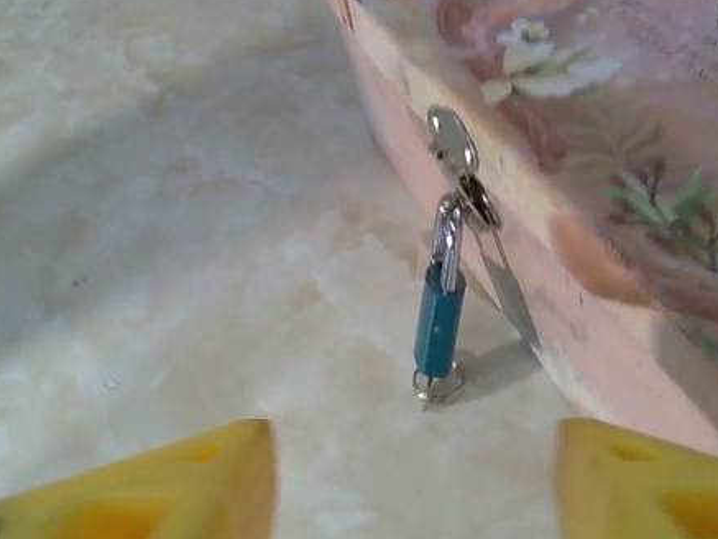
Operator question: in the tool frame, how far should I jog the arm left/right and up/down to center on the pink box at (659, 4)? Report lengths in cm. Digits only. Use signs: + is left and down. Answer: [-6.2, -4.8]
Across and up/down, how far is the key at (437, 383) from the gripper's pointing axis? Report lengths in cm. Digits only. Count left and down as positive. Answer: [-0.7, 6.0]
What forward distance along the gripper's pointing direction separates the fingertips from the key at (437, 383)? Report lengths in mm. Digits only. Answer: 83
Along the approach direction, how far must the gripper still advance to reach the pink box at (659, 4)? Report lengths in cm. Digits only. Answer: 9.9
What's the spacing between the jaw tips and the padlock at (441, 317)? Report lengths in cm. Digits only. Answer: 8.0
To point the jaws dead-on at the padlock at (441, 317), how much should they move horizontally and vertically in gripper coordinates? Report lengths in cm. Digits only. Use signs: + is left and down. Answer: [-0.7, 2.9]
